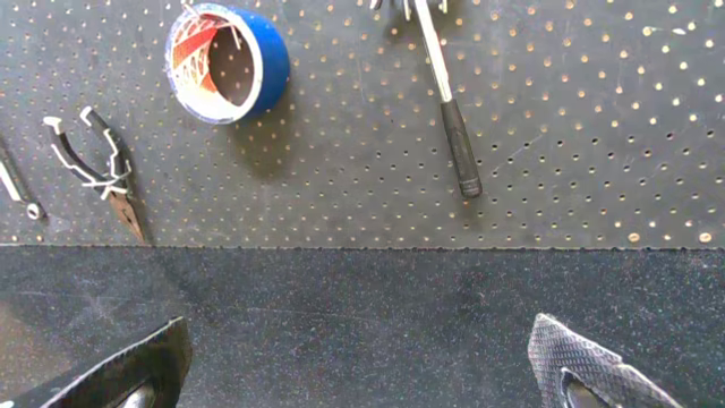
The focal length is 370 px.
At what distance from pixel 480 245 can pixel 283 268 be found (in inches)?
8.06

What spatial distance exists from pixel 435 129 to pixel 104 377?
0.303m

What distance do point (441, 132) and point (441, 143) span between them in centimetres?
1.0

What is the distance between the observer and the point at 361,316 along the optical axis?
12.47 inches

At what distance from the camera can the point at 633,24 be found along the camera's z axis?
26.1 cm

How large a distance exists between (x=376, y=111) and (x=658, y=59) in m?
0.214

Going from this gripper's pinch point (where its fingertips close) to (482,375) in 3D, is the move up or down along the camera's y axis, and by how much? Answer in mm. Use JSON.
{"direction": "down", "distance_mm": 84}

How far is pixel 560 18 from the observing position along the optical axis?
271mm

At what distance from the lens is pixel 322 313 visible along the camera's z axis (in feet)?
1.079

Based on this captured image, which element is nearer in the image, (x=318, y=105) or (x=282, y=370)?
(x=282, y=370)

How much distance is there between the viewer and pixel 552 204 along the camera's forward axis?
33.2 centimetres

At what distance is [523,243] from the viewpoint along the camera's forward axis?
1.164 feet

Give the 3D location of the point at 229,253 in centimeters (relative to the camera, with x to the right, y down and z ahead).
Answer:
(-15.6, 5.4, 44.1)

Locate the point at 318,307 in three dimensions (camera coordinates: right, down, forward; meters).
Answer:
(-0.038, 0.090, 0.335)

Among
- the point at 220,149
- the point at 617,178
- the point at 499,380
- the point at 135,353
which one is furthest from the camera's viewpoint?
the point at 220,149

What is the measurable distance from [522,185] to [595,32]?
0.127 meters

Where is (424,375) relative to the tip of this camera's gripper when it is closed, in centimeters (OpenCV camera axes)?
(4.4, 8.7, 15.9)

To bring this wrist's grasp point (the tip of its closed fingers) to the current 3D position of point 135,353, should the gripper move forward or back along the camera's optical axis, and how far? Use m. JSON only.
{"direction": "back", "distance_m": 0.024}

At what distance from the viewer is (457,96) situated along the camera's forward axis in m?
0.313

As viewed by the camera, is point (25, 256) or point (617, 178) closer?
point (617, 178)

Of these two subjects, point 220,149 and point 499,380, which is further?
point 220,149

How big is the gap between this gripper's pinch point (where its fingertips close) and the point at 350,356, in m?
0.199

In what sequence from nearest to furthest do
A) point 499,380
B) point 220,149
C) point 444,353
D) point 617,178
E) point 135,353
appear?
point 135,353 < point 499,380 < point 444,353 < point 617,178 < point 220,149

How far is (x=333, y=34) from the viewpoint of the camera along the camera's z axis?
0.317m

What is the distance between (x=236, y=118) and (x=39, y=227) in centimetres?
42.1

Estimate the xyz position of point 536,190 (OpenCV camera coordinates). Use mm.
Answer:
(157, -15, 330)

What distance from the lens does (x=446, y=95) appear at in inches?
12.15
